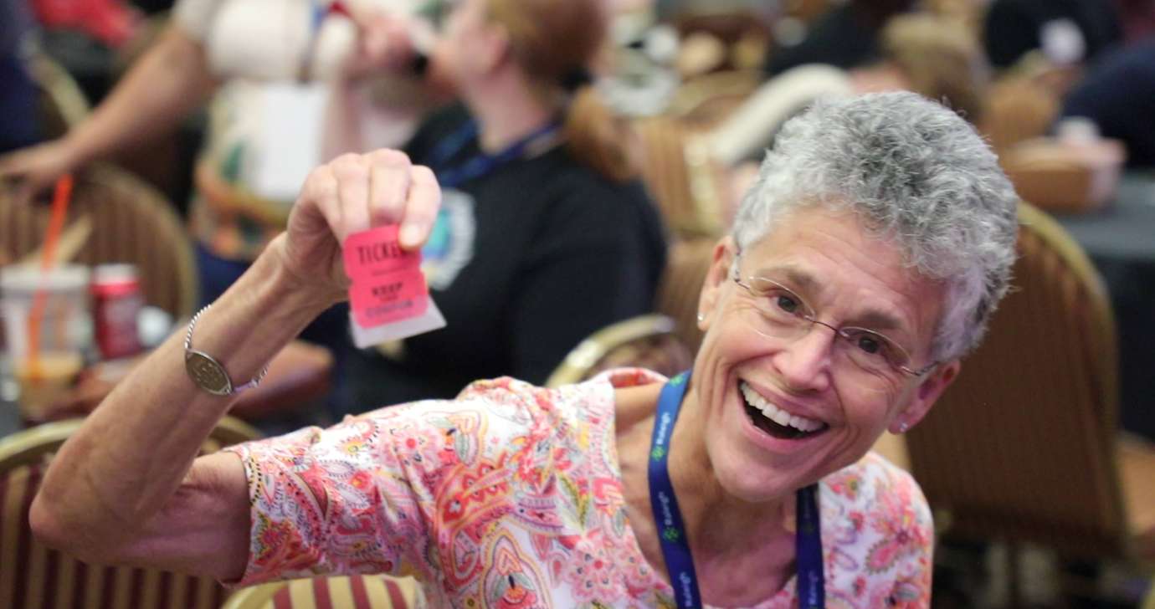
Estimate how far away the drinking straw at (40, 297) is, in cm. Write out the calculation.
Opposite edges: (65, 175), (30, 377)
Real span ≈ 36.6 cm
Span in the image = √((65 − 30)² + (377 − 175)²) = 205 px
Focal length ≈ 1360 px
Distance from the camera = focal length × real span ÷ span in the image = 1360 × 36.6 ÷ 205 = 242.8 cm
